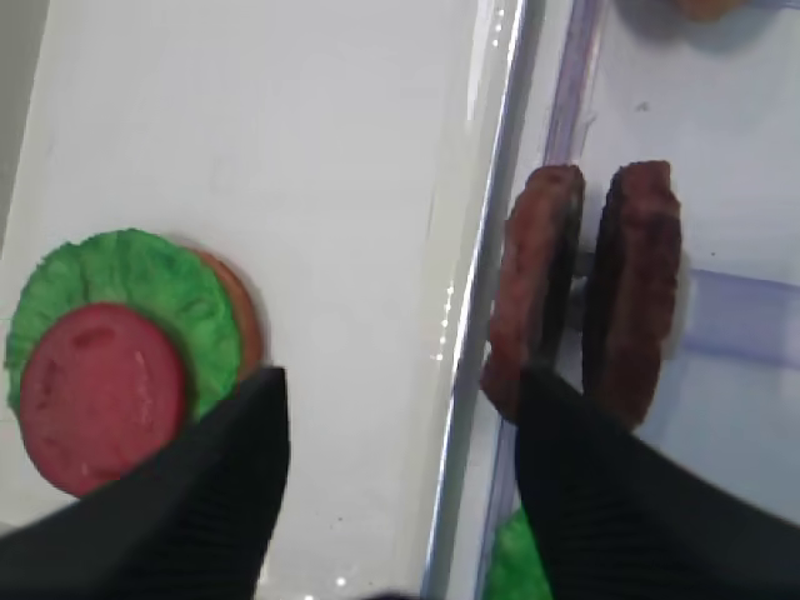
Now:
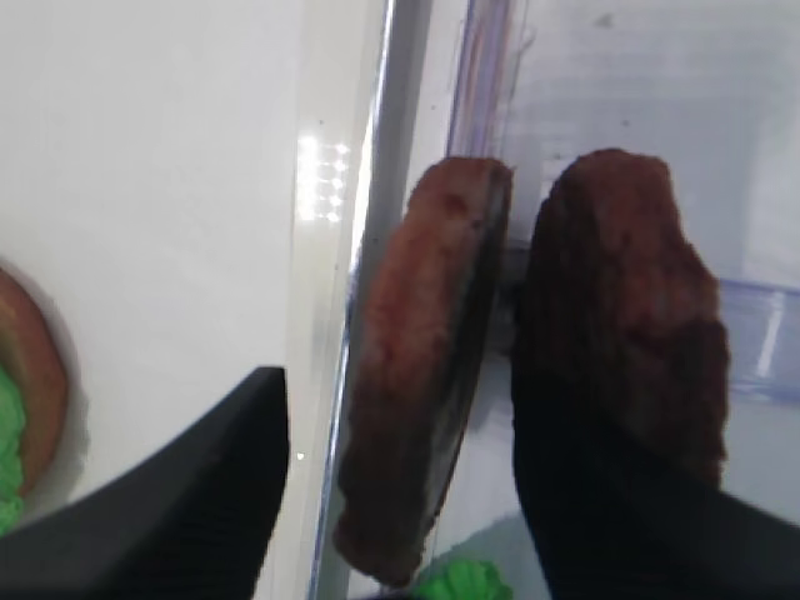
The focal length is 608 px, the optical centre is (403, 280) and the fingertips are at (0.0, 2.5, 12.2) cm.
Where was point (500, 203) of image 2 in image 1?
[577, 202]
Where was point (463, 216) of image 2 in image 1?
[559, 184]
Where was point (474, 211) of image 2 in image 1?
[565, 183]
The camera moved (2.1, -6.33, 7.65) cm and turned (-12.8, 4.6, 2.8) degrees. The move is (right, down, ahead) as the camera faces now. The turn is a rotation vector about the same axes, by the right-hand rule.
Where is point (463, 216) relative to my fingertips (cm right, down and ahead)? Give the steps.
Same point in image 1: (559, 184)
Lens distortion: small
Without the rotation = (559, 184) rotated by (12.8, -4.6, -2.8) degrees = (508, 33)
Disparity in y = 33 - 216 = -183 px
Pixels from centre = 33 - 280 = -247 px
Depth = (focal length * move down - pixels from centre * move ahead) / disparity = (608 * (-6.33) - (-247) * 7.65) / (-183) = (-3848.64 - (-1889.55)) / (-183) = -1959.09 / (-183) = 10.7 cm
Right of the camera = (x - centre x) * depth / focal length = (463 - 403) * 10.7 / 608 = 1.1 cm
Down from the camera = (y - centre y) * depth / focal length = (216 - 280) * 10.7 / 608 = -1.1 cm
Offset = (right, down, depth) - fingertips = (1.1, -1.1, 10.7) - (0.0, 2.5, 12.2) = (1.1, -3.6, -1.5) cm
If I closed now, would that point be between the fingertips? no
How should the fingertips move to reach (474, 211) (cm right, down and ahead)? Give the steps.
Same point in image 1: (565, 183)
Lens distortion: small
Without the rotation = (565, 183) rotated by (12.8, -4.6, -2.8) degrees = (514, 32)
Disparity in y = 32 - 211 = -179 px
Pixels from centre = 32 - 280 = -248 px
Depth = (focal length * move down - pixels from centre * move ahead) / disparity = (608 * (-6.33) - (-248) * 7.65) / (-179) = (-3848.64 - (-1897.2)) / (-179) = -1951.44 / (-179) = 10.9 cm
Right of the camera = (x - centre x) * depth / focal length = (474 - 403) * 10.9 / 608 = 1.3 cm
Down from the camera = (y - centre y) * depth / focal length = (211 - 280) * 10.9 / 608 = -1.2 cm
Offset = (right, down, depth) - fingertips = (1.3, -1.2, 10.9) - (0.0, 2.5, 12.2) = (1.3, -3.7, -1.3) cm
If I closed now, would that point be between the fingertips? no
